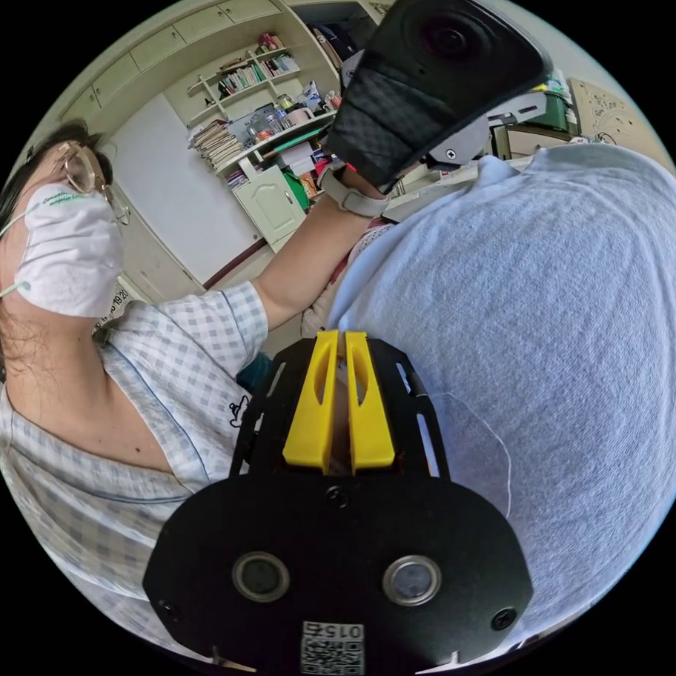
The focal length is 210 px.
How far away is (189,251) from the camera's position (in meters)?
2.07

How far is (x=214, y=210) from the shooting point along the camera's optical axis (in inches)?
74.92

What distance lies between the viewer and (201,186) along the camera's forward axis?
1665 millimetres

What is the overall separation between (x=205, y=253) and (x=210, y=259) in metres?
0.10

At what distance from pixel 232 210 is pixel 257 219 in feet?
2.07

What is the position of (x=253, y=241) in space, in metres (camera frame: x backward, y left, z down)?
(-2.327, 1.053, -1.201)

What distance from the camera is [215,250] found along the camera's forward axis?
2.20m

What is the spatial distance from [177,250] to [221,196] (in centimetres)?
85.7

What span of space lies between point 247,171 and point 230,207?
0.64 metres

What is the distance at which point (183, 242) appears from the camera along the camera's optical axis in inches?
77.83

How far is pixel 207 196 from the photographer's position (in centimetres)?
177.5

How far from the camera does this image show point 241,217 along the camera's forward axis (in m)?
2.08

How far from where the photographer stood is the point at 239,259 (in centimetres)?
238.3

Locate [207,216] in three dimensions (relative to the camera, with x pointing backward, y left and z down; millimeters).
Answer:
(-1914, 1517, -1409)

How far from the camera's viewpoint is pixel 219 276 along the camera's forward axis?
2.39m

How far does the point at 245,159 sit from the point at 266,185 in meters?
0.34

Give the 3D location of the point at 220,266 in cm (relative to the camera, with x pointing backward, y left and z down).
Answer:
(-235.4, 151.2, -91.4)

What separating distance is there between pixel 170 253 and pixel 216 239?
2.020 ft
